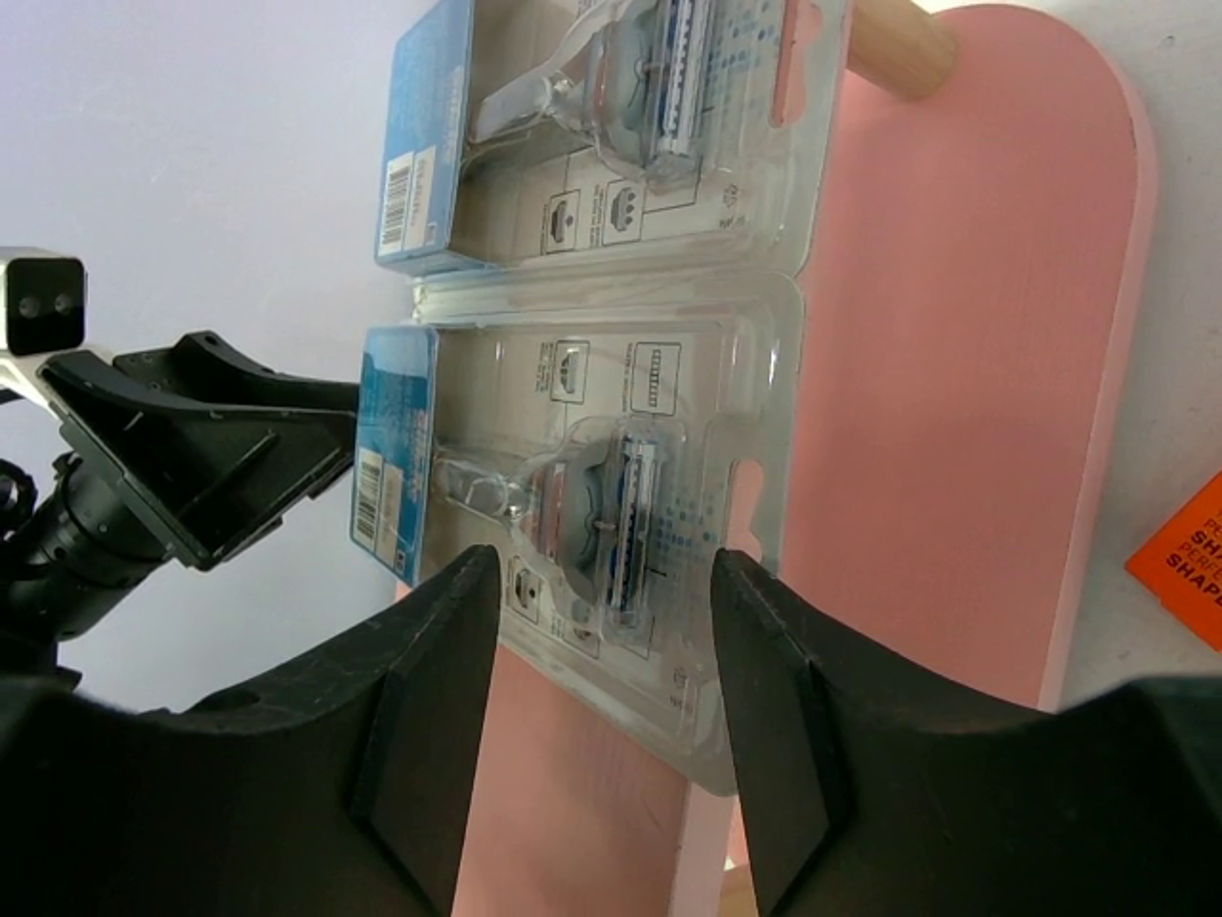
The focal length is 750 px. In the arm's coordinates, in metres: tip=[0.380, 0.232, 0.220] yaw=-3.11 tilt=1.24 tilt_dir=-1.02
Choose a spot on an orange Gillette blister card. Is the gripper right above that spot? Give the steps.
Orange Gillette blister card: at (1177, 564)
Where the gripper would land: (659, 549)
Offset right in the image ≈ 0.035 m
Offset up in the image ≈ -0.006 m
Image right, in the arm's axes = (cos(yaw), sin(yaw)) = (cos(-3.11), sin(-3.11)) = (-1.000, -0.032)
Image up, in the arm's axes = (-sin(yaw), cos(yaw)) = (0.032, -1.000)
Move = offset right · image right + offset up · image up = 0.035 · (-1.000, -0.032) + (-0.006) · (0.032, -1.000) = (-0.035, 0.005) m
Goal = tip + move = (0.380, 0.232) + (-0.035, 0.005) = (0.345, 0.237) m
Length of the move = √((-0.035)² + 0.005²) = 0.035 m
Lined up (within 0.02 m)? 0.035 ≥ 0.02, so no
